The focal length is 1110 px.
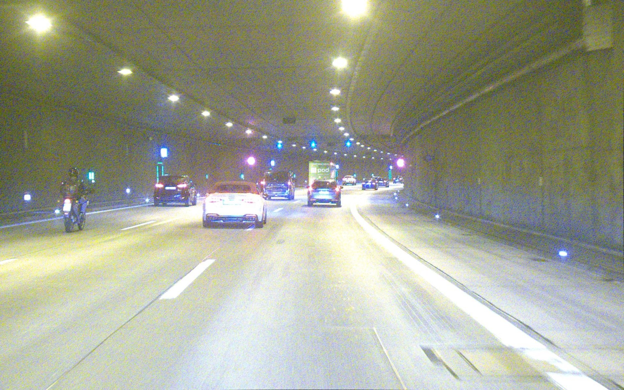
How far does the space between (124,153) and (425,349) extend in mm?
49088

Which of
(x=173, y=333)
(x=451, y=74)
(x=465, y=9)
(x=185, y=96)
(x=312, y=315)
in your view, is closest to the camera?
(x=173, y=333)

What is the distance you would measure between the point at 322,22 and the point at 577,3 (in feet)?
22.4

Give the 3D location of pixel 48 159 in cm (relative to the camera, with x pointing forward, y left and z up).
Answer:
(4293, 1009, 119)

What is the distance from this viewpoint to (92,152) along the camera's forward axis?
50.7m

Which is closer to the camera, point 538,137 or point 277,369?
point 277,369

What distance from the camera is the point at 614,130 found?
2073cm

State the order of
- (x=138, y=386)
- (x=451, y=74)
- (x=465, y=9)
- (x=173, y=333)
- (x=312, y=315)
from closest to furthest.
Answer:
1. (x=138, y=386)
2. (x=173, y=333)
3. (x=312, y=315)
4. (x=465, y=9)
5. (x=451, y=74)

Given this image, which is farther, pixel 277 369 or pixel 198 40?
pixel 198 40

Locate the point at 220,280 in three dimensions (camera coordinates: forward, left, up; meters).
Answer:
(16.28, 1.30, -1.29)

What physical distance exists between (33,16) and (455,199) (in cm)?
2693

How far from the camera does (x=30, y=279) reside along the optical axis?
1620 centimetres

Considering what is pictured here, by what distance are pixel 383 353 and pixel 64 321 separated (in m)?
3.64

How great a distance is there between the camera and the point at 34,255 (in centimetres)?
2085

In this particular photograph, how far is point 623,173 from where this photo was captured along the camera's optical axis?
2024cm

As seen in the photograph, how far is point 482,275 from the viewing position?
1746 cm

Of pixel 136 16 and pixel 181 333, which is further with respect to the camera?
pixel 136 16

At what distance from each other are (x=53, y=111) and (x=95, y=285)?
29.8 m

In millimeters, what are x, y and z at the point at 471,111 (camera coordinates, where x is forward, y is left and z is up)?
(40771, -5925, 2877)

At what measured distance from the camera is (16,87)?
38232mm

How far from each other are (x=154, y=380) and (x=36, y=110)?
3470 cm

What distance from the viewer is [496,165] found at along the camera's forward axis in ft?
115

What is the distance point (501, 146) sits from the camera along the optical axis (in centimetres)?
3395
